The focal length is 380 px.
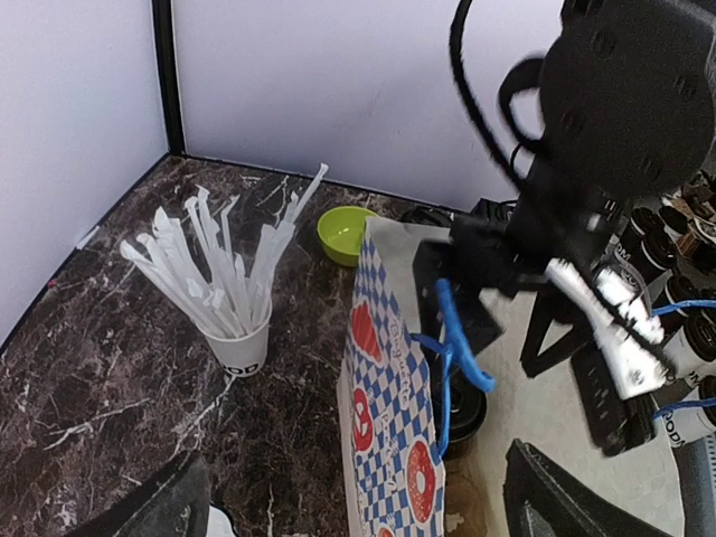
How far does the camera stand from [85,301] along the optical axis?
1.651 feet

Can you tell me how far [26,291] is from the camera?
18.79 inches

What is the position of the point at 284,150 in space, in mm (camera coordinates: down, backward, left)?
(-264, -817, 142)

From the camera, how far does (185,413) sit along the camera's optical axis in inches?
16.51

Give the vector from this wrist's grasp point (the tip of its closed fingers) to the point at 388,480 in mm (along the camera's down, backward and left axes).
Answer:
(84, -132, -24)

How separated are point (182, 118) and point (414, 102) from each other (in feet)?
1.757

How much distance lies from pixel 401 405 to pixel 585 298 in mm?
126

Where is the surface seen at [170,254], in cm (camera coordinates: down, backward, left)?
(-1.3, -30.6, 15.3)

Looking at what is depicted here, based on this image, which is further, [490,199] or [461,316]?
[490,199]

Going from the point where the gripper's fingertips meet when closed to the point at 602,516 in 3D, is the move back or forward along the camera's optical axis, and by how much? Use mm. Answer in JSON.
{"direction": "back", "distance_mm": 40}

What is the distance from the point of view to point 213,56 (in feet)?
2.242

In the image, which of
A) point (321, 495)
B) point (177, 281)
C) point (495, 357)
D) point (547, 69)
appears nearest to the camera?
point (547, 69)

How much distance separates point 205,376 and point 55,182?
42.2cm

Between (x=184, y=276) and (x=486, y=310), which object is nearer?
(x=486, y=310)

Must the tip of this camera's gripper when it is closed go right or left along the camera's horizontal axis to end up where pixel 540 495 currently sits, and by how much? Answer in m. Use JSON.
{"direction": "right", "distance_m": 0.042}

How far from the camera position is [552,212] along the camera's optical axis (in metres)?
0.164

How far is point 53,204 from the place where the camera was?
0.511m

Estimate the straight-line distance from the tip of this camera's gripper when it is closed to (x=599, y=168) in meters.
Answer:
0.112

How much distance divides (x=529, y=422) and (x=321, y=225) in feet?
1.401

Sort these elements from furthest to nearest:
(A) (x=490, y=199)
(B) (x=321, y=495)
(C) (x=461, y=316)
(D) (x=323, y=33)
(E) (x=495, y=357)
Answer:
1. (A) (x=490, y=199)
2. (D) (x=323, y=33)
3. (B) (x=321, y=495)
4. (E) (x=495, y=357)
5. (C) (x=461, y=316)

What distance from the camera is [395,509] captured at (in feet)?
0.677

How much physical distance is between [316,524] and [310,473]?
60mm

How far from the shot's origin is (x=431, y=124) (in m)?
0.703

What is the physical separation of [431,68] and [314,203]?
1.099ft

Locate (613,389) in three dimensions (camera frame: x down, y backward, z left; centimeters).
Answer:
(5.0, -12.8, -11.0)

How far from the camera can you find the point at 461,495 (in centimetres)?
34.7

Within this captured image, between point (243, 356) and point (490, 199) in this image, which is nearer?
point (243, 356)
